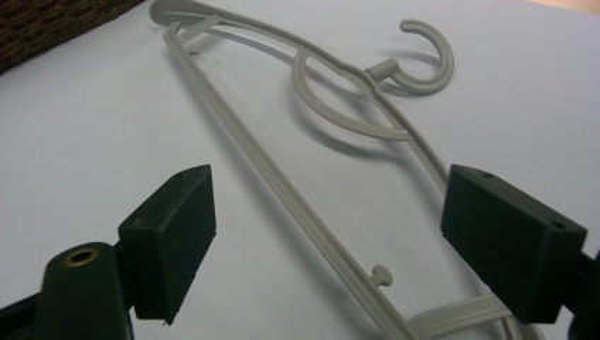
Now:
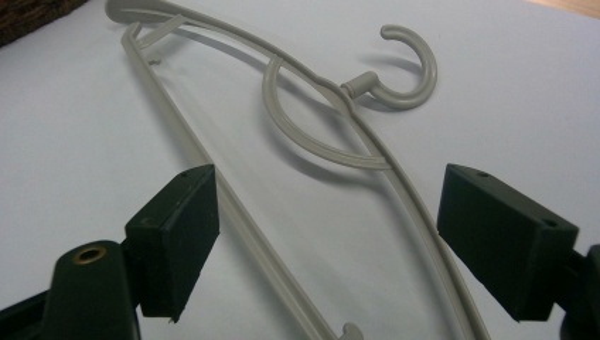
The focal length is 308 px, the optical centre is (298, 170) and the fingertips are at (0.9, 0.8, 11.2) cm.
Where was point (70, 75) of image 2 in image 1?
[116, 67]
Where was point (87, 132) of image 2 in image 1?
[130, 113]
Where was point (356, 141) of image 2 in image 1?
[379, 119]
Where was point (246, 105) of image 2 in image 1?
[276, 91]
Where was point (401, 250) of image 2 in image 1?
[424, 213]
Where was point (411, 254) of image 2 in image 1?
[434, 217]
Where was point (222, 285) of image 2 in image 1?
[254, 242]
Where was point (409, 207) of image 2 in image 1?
[431, 176]
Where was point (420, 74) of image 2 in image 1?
[438, 64]
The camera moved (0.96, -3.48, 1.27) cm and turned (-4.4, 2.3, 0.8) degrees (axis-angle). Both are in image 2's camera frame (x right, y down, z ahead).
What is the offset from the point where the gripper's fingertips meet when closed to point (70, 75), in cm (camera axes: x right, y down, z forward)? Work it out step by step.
Match in image 1: (116, 67)
Lens distortion: small
Without the rotation = (116, 67) rotated by (4.4, -2.3, -0.8) degrees = (91, 40)
Parallax in y = 40 − 75 = -35 px
Pixels from centre = 40 − 170 = -130 px
Depth = (focal length × move down − pixels from centre × move ahead) / parallax = (308 × (-3.48) − (-130) × 1.27) / (-35) = (-1071.84 − (-165.1)) / (-35) = -906.74 / (-35) = 25.9 cm
Right of the camera ≈ -19.4 cm
Down from the camera ≈ -8.1 cm
Offset = (right, down, depth) − fingertips = (-19.4, -8.1, 25.9) − (0.9, 0.8, 11.2) = (-20.3, -8.9, 14.7) cm
If I closed now, would that point be between the fingertips? no
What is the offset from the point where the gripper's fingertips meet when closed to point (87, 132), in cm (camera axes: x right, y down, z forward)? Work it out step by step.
Match in image 1: (130, 113)
Lens distortion: small
Without the rotation = (130, 113) rotated by (4.4, -2.3, -0.8) degrees = (109, 89)
Parallax in y = 89 − 132 = -43 px
Pixels from centre = 89 − 170 = -81 px
Depth = (focal length × move down − pixels from centre × move ahead) / parallax = (308 × (-3.48) − (-81) × 1.27) / (-43) = (-1071.84 − (-102.87)) / (-43) = -968.97 / (-43) = 22.5 cm
Right of the camera ≈ -15.6 cm
Down from the camera ≈ -2.8 cm
Offset = (right, down, depth) − fingertips = (-15.6, -2.8, 22.5) − (0.9, 0.8, 11.2) = (-16.5, -3.6, 11.3) cm
If I closed now, would that point be between the fingertips? no
